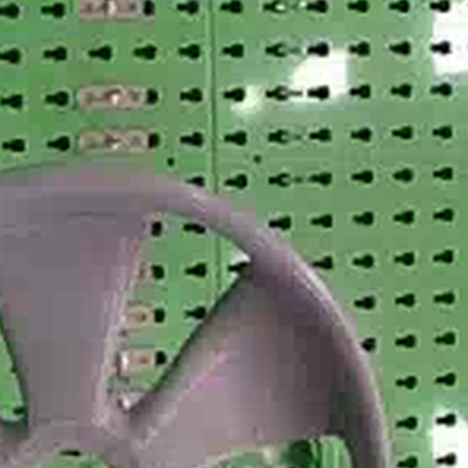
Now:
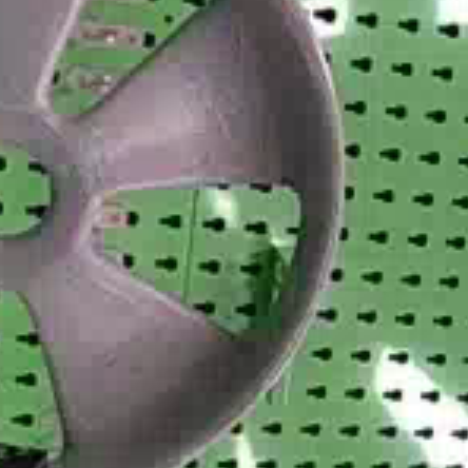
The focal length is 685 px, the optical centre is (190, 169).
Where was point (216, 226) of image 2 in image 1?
hidden
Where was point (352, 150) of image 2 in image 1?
[366, 222]
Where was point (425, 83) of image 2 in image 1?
[426, 147]
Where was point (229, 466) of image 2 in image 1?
out of view
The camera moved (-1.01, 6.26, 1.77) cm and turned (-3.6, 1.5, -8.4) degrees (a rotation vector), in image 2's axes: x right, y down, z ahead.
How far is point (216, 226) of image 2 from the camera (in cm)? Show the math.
In image 1: hidden, so can't triangulate
Depth: about 79.3 cm
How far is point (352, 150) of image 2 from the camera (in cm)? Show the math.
In image 1: (366, 222)
Lens distortion: small
Without the rotation = (366, 222) rotated by (3.6, -1.5, 8.4) degrees = (340, 202)
Parallax in y = 202 - 150 = 52 px
Pixels from centre = 202 - 169 = 33 px
Depth = (focal length * move down - pixels from centre * move ahead) / parallax = (685 * 6.26 - 33 * 1.77) / 52 = (4288.1 - 58.41) / 52 = 4229.69 / 52 = 81.3 cm
